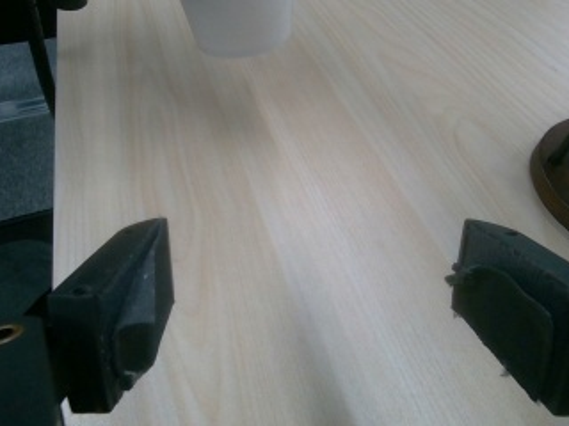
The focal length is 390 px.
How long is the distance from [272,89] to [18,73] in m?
1.343

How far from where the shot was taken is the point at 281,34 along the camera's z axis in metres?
0.206

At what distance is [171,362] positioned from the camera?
166mm

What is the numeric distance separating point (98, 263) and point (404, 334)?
142mm

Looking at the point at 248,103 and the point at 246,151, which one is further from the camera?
the point at 248,103

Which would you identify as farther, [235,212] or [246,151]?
[246,151]

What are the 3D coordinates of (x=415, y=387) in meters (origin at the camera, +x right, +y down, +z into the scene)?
(0.054, 0.073, 0.161)

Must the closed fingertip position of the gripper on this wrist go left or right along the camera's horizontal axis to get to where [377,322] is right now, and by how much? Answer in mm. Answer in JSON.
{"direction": "right", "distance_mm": 36}

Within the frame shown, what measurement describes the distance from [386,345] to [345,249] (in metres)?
0.051

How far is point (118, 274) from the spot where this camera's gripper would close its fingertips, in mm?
56

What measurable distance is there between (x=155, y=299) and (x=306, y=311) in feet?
0.362

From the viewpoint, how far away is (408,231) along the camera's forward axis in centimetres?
20.7

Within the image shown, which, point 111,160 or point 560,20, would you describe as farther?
point 560,20

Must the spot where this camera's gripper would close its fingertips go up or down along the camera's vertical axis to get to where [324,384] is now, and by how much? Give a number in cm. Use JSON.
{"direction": "down", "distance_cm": 6.5}

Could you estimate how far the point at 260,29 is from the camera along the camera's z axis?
0.197 meters

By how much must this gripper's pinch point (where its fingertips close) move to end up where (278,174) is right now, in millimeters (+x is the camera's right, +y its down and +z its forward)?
(-10, -29, 117)

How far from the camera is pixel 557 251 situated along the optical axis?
20.1 cm

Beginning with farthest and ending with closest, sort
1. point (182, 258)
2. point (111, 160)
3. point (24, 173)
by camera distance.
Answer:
point (24, 173), point (111, 160), point (182, 258)

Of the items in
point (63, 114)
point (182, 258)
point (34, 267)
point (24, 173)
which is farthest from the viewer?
point (24, 173)

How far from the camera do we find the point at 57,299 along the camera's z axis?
0.204ft

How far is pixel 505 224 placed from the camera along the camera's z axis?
0.210 meters

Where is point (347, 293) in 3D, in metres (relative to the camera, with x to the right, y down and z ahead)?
(0.030, 0.039, 0.186)

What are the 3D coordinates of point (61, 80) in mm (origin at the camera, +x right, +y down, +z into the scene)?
(-165, -98, 280)

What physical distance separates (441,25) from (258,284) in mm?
283

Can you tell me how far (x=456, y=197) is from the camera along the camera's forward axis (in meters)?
0.221

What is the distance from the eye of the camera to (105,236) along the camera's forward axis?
203 millimetres
